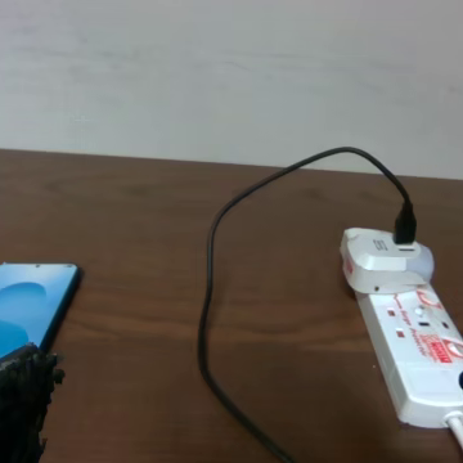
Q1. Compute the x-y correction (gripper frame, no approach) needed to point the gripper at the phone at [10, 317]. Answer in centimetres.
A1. To center the phone at [10, 317] on the tool axis, the gripper moves 18.3 centimetres to the left and 12.1 centimetres down.

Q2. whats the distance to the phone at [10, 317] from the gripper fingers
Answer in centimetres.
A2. 28.9 centimetres in a straight line.

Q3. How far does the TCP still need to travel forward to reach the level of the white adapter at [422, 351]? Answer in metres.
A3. Estimated 0.159 metres.

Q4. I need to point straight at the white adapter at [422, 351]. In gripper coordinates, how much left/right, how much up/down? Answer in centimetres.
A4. The sideways and vertical offset from the gripper's axis to the white adapter at [422, 351] is 12.1 centimetres to the right and 12.8 centimetres down.

